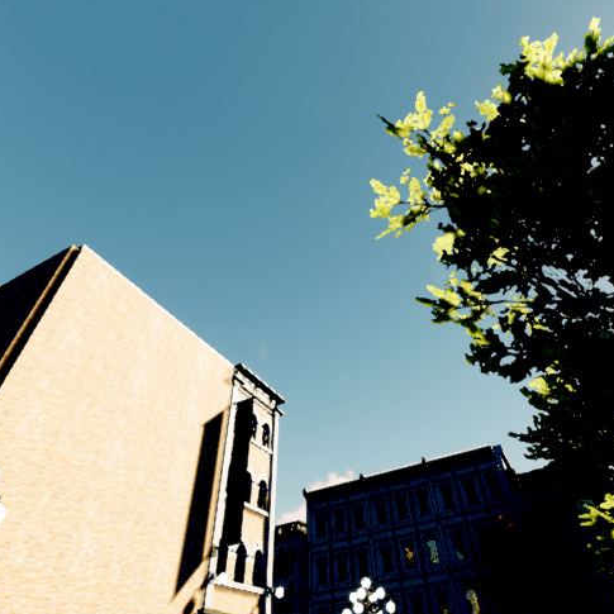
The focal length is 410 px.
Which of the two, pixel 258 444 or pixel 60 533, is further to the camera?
pixel 258 444

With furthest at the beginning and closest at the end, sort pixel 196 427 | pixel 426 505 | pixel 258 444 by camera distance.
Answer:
pixel 426 505 → pixel 258 444 → pixel 196 427

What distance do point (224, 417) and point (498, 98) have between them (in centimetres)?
1330

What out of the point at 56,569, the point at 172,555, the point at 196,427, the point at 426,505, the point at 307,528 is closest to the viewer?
the point at 56,569

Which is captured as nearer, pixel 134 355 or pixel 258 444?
pixel 134 355

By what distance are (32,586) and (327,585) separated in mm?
24651

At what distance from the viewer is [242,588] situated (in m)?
13.0

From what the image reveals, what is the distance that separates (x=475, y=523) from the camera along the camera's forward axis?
25.1 meters

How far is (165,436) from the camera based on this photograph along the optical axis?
1270cm

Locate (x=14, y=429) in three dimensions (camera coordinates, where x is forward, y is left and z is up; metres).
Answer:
(9.22, 6.25, -2.67)

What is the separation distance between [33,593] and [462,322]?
989 centimetres

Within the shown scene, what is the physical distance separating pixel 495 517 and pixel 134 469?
23.1m

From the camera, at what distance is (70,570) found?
9.04 metres

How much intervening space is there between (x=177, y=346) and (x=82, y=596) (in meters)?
7.53

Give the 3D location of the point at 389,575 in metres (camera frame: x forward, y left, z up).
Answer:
(25.90, -5.52, -17.79)

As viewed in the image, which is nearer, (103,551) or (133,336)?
(103,551)

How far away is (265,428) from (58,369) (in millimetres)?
9434

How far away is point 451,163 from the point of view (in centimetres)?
753

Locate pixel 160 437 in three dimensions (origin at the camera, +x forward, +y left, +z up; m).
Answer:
(12.51, 4.36, -3.96)

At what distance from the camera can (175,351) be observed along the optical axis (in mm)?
14537

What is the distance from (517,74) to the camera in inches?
256

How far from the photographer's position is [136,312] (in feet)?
44.7

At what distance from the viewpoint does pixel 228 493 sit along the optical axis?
13590mm
